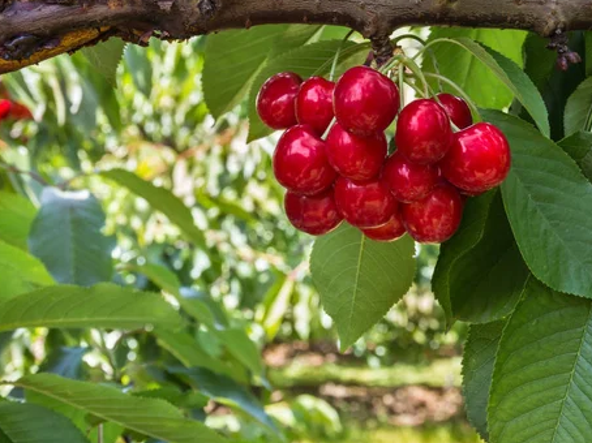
Please tell me how long the bunch of cherries hanging located at (361, 160) is. Reply in plain English. Answer: My estimate is 9.6 cm.
What gripper opening do I need for the ripe red cherry located at (477, 159)? Reply in plain English. Answer: I'd estimate 2.4 cm.
What's the depth of the ripe red cherry located at (477, 159) in this frame? Reply in plain English. Answer: Approximately 52.6 cm.
